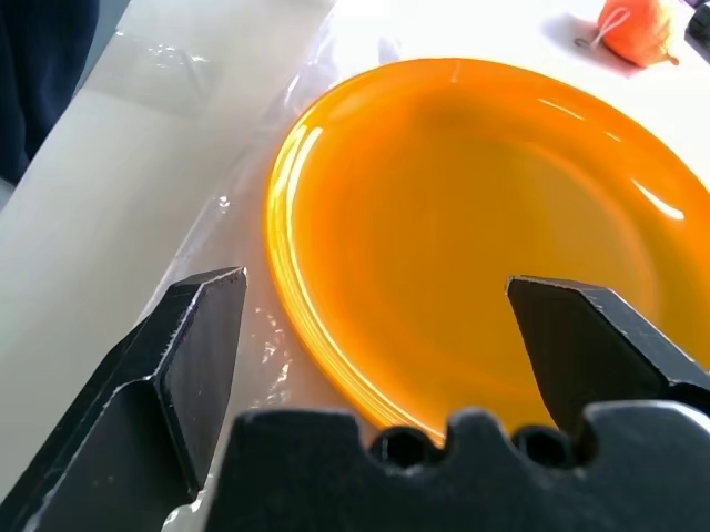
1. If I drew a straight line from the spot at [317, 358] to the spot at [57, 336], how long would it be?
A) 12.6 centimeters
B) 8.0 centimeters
B
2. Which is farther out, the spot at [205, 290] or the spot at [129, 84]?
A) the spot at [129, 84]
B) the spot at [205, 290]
A
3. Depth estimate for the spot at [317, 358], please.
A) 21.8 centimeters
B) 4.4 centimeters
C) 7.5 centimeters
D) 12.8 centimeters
D
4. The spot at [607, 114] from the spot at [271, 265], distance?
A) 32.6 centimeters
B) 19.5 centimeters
B
